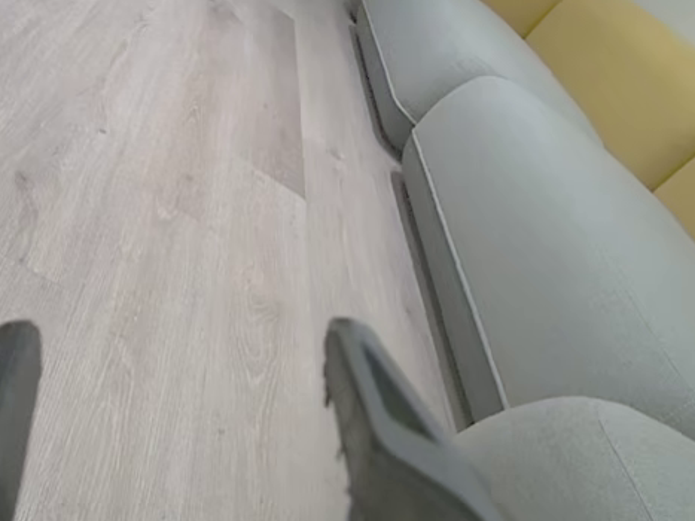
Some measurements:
1. What is the depth value of pixel (x=412, y=85) (feet)?
The depth is 6.7 ft.
2. How far does the camera sit from pixel (x=350, y=36) (feet)?
The camera is 9.3 ft from pixel (x=350, y=36).
3. How far is pixel (x=93, y=162) located from pixel (x=539, y=5) (feet)?
approx 7.9 ft
4. please estimate depth for pixel (x=539, y=5)
(in feet)
The camera is 9.8 ft from pixel (x=539, y=5).
5. Compare pixel (x=139, y=389) with pixel (x=139, y=109): which one is closer to the camera?
Pixel (x=139, y=389) is closest.
